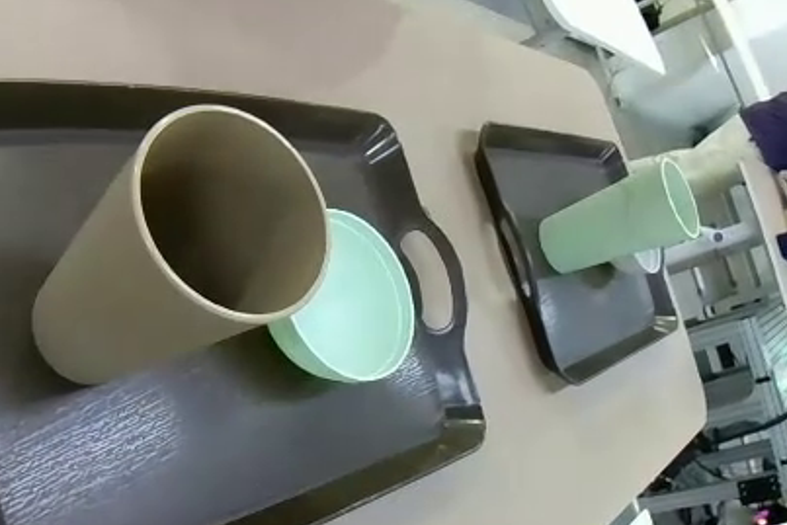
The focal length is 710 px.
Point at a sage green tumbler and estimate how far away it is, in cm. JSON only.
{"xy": [649, 209], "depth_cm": 67.5}
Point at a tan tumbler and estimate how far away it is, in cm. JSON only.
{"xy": [202, 246], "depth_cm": 33.0}
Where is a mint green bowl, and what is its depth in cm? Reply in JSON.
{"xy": [348, 334], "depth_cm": 44.4}
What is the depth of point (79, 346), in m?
0.297
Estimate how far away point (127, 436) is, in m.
0.356
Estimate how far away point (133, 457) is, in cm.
35.6
